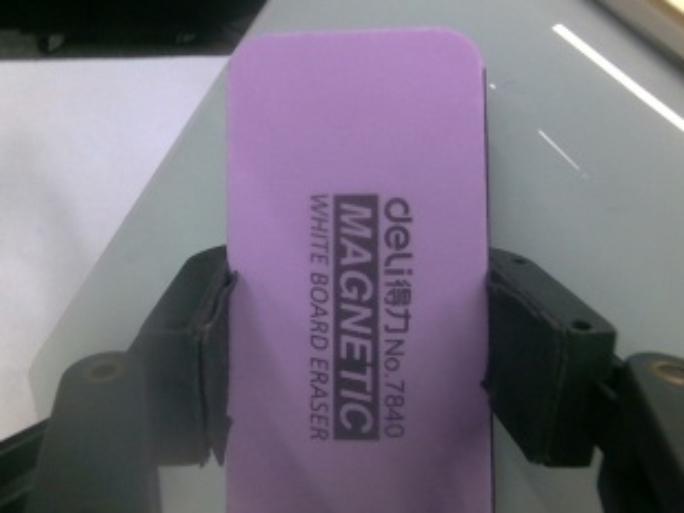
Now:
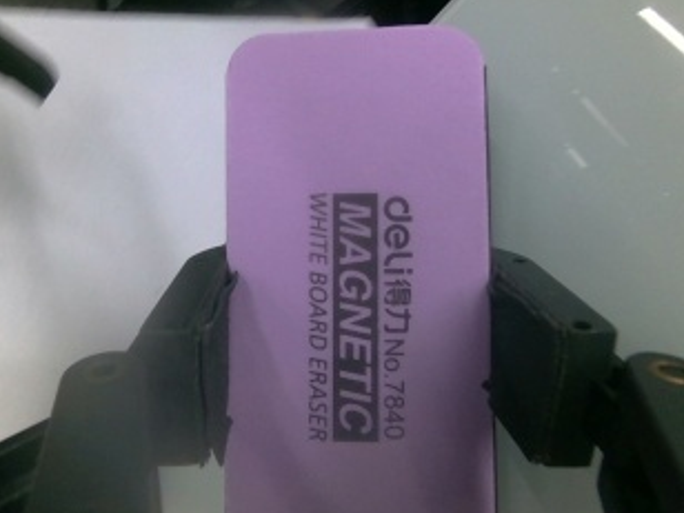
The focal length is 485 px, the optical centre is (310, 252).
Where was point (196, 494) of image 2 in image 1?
hidden
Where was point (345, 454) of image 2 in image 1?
moved
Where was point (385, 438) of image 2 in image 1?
moved
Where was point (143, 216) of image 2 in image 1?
[65, 237]
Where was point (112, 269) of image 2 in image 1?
[36, 285]
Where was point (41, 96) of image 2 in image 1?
out of view
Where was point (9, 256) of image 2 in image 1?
out of view
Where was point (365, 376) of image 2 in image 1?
moved
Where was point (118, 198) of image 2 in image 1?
[42, 223]
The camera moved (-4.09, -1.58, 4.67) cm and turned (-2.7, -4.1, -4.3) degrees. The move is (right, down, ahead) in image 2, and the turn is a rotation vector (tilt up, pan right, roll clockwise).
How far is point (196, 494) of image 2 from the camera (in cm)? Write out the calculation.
In image 1: hidden, so can't triangulate
Depth by eye ≈ 18.2 cm
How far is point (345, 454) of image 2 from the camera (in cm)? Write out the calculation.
In image 1: it moved, so can't triangulate
Depth by eye ≈ 8.6 cm
